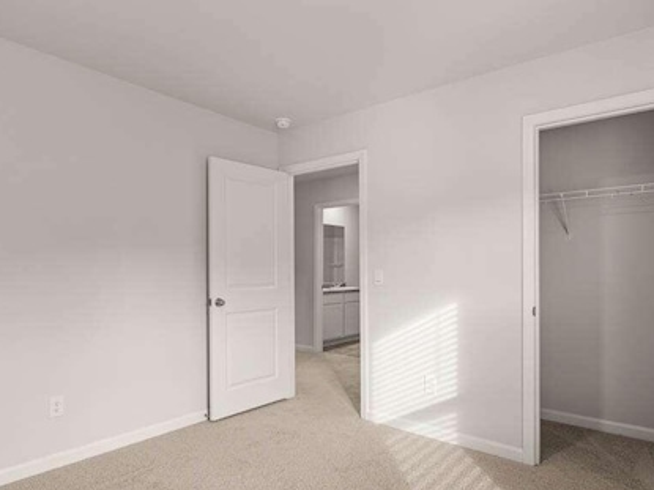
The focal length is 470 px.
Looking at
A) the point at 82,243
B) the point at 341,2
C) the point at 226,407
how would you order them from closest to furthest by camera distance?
the point at 341,2
the point at 82,243
the point at 226,407

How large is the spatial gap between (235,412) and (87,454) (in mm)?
1120

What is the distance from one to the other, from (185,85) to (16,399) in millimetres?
2193

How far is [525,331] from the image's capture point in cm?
279

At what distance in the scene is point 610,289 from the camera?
131 inches

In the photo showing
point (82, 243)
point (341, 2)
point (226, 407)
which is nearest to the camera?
point (341, 2)

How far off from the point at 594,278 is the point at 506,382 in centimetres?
116

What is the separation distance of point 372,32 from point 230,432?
2.71 metres

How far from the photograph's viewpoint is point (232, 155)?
3.88 meters

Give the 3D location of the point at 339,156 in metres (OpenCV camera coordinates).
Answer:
(0.10, -0.69, 3.78)

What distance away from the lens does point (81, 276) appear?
2.85 metres

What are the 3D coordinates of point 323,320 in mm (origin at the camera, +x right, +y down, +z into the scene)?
(-48, 1105, 6694)

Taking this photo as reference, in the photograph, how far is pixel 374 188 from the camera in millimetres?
3546

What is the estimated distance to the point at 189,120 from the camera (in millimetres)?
3567

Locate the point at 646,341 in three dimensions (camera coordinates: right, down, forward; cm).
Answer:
(217, 66, 317)

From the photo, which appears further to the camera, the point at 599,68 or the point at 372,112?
the point at 372,112

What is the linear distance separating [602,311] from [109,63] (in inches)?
145

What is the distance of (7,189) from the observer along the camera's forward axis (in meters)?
2.56

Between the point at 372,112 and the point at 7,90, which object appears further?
the point at 372,112

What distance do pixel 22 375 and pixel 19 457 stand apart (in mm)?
457

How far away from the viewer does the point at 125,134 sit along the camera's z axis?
3.15 m

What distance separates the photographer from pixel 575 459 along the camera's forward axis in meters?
2.77

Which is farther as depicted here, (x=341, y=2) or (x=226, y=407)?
(x=226, y=407)
